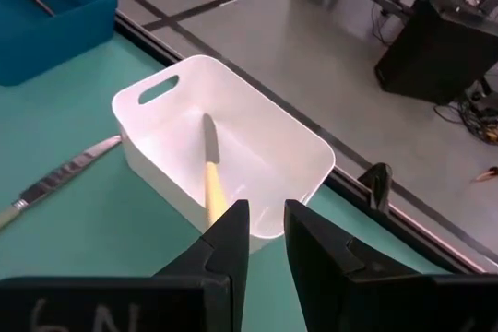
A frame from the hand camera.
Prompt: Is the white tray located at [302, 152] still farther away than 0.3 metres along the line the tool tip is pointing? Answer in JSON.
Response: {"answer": false}

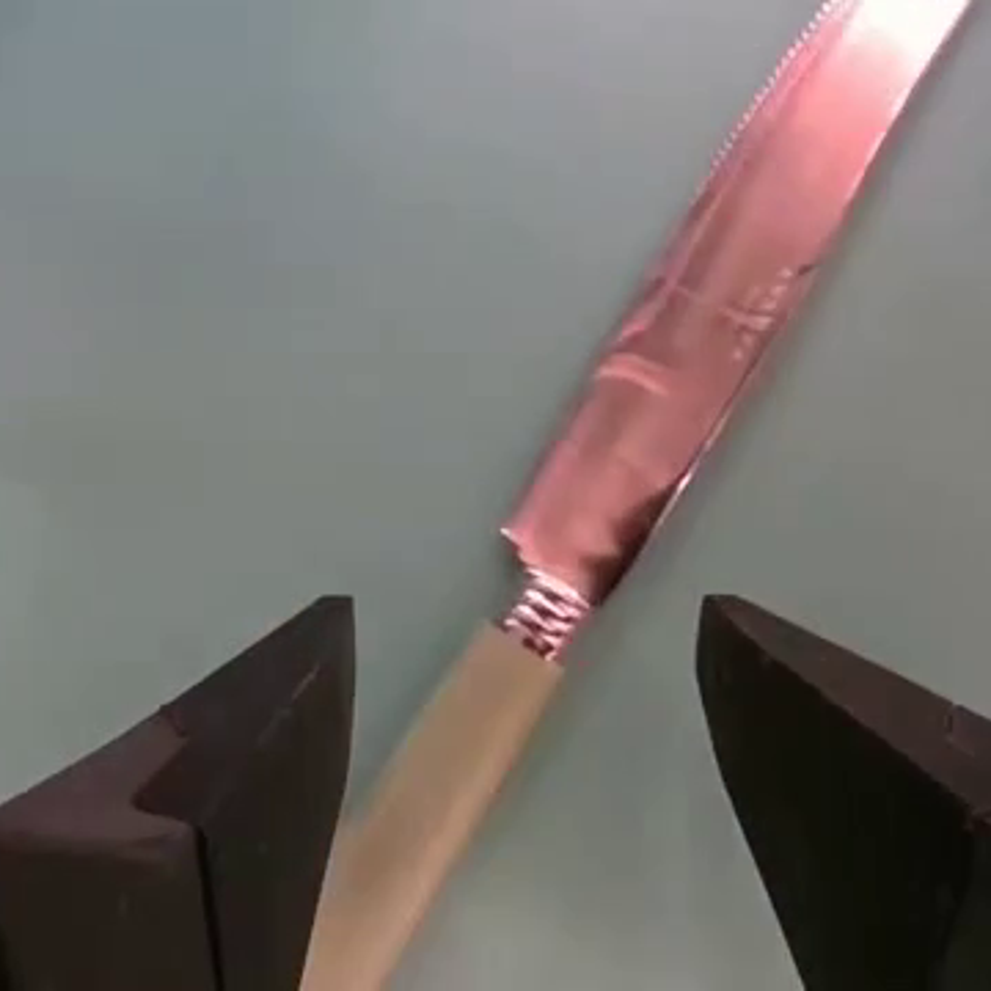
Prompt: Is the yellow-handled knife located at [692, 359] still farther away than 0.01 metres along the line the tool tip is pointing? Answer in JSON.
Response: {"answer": true}

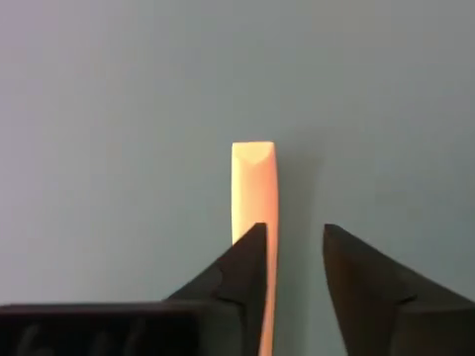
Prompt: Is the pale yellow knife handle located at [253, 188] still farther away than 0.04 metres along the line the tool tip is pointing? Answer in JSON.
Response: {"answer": false}

